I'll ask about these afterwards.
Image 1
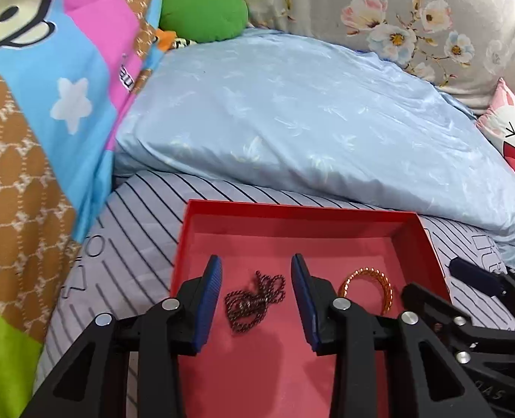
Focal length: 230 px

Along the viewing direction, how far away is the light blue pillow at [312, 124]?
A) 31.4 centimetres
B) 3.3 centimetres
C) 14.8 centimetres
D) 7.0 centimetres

A)

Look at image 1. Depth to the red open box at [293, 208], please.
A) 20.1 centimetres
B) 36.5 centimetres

A)

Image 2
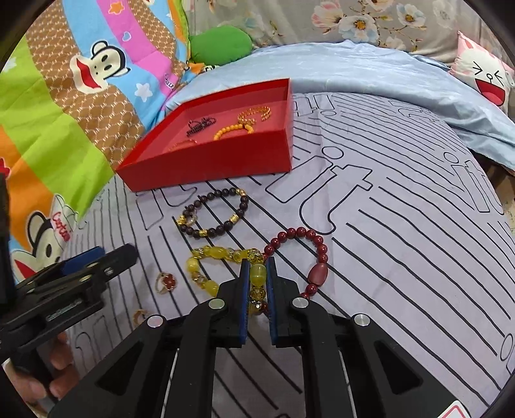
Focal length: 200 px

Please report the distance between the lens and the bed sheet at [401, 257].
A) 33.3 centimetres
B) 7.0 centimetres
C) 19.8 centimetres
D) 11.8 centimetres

D)

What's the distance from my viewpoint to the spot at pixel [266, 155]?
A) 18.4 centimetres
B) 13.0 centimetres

A)

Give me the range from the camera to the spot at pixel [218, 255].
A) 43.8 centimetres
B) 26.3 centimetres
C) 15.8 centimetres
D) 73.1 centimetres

C)

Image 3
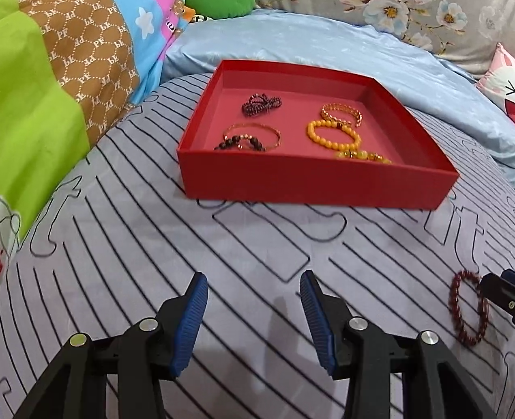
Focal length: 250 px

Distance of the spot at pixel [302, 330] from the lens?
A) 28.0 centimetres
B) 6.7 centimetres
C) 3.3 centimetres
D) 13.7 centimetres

D)

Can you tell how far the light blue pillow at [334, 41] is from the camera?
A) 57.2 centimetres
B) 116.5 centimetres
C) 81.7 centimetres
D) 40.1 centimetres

A)

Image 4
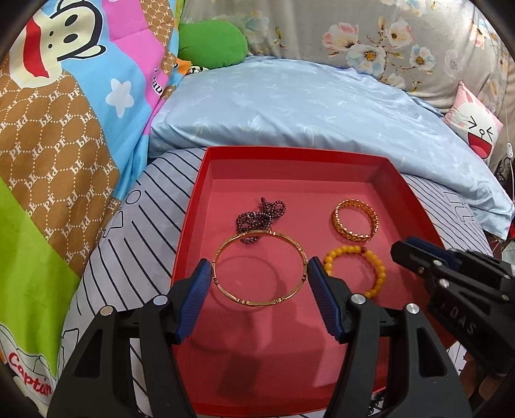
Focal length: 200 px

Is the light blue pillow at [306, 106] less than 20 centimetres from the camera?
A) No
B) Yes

A)

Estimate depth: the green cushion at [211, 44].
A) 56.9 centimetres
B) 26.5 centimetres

A)

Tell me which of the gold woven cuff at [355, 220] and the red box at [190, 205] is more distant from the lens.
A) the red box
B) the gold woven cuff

B)

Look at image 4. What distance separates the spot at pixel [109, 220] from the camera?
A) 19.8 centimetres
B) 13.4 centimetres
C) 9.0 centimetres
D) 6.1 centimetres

A)

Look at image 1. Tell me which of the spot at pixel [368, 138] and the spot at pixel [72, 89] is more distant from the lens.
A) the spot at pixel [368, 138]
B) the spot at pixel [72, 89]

A)

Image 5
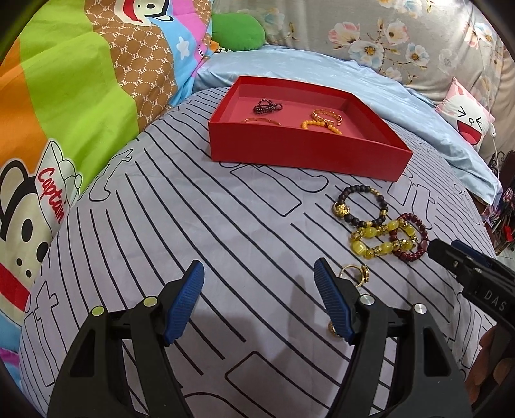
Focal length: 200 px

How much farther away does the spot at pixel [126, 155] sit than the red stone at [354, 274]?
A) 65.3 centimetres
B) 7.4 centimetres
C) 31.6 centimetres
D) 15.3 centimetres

B)

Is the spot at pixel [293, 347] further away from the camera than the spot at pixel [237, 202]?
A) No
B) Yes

A)

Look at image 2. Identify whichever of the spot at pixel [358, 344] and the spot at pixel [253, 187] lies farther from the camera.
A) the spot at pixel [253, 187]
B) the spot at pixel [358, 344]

A)

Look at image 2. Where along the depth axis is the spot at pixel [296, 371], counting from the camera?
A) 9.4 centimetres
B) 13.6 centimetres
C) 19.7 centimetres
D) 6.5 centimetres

A)

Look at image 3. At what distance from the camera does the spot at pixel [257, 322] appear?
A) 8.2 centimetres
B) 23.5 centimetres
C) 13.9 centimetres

C)

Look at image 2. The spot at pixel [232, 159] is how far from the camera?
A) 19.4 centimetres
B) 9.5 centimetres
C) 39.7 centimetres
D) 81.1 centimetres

A)

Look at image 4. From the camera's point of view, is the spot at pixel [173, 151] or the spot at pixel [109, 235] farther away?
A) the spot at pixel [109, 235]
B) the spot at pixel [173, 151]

B)

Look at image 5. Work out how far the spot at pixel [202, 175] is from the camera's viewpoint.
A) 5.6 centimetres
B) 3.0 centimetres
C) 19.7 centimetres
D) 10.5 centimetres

C)

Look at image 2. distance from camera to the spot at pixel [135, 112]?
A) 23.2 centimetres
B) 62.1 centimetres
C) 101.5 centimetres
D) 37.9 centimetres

D)

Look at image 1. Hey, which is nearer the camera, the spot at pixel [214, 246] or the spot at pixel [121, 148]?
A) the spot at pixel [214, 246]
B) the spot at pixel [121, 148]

A)

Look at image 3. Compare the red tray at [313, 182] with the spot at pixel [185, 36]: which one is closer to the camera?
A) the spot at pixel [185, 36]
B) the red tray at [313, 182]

B)

